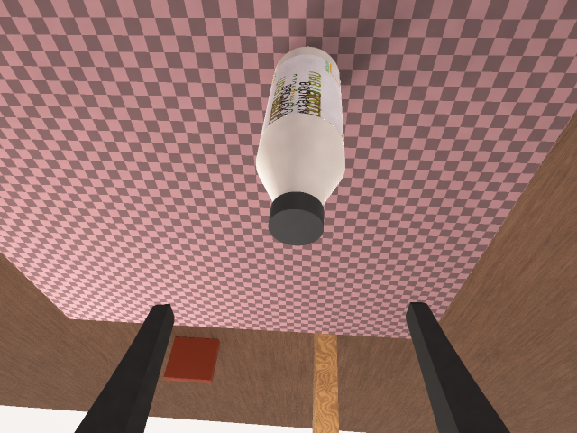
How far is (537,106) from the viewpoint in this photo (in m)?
0.305

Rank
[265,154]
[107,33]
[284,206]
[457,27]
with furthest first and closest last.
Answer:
1. [107,33]
2. [457,27]
3. [265,154]
4. [284,206]

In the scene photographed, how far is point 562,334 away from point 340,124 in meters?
2.409

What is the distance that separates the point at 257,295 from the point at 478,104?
41.6cm

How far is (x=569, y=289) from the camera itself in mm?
1641

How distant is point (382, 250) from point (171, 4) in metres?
0.359

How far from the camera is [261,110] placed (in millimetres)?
326

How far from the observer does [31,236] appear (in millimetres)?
500

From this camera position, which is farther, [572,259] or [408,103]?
[572,259]

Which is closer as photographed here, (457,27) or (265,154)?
(265,154)

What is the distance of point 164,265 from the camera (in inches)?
20.90

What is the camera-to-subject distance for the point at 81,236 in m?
0.491

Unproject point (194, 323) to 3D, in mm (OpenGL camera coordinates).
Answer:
(-181, -205, -673)

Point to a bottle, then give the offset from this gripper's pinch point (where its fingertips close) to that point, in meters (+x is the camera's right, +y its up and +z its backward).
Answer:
(302,144), offset (0.007, 0.079, -0.055)

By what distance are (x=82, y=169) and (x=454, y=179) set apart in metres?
0.411

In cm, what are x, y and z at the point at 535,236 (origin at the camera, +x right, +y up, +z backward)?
(98.2, -8.1, -139.3)

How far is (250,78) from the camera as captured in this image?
0.998ft

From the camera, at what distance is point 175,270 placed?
538 mm
